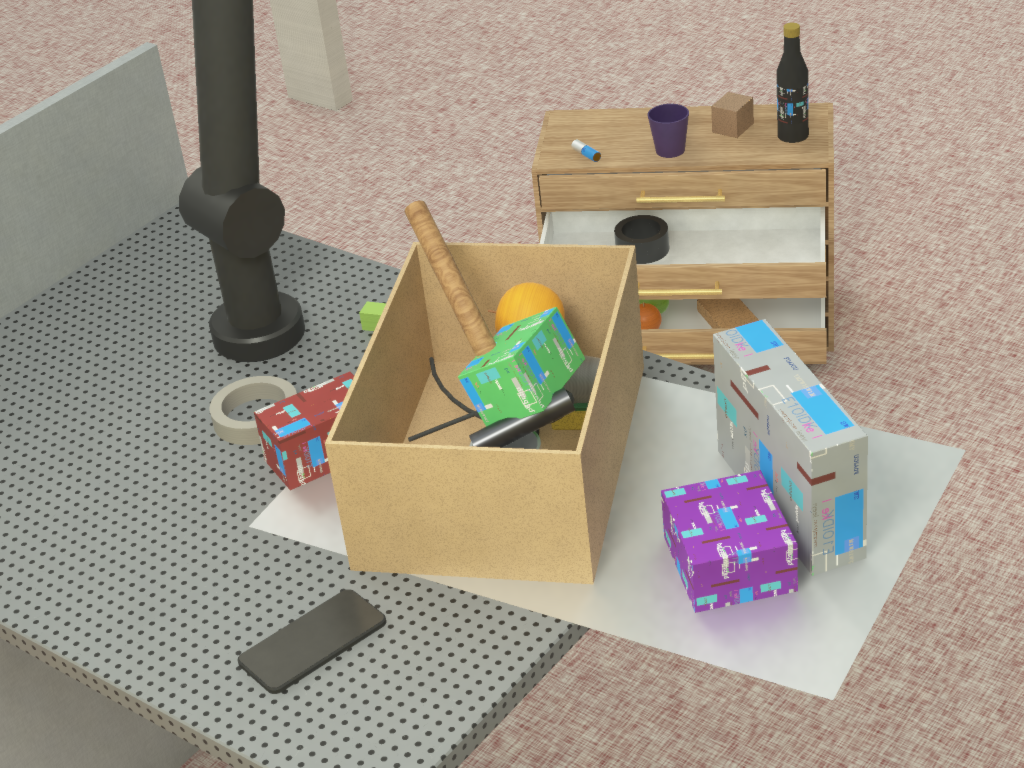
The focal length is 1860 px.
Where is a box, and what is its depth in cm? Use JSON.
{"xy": [793, 443], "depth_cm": 182.4}
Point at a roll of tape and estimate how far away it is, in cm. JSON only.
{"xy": [241, 396], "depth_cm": 221.8}
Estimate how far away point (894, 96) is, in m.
4.596
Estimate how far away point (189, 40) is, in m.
5.284
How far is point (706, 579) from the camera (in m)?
1.829
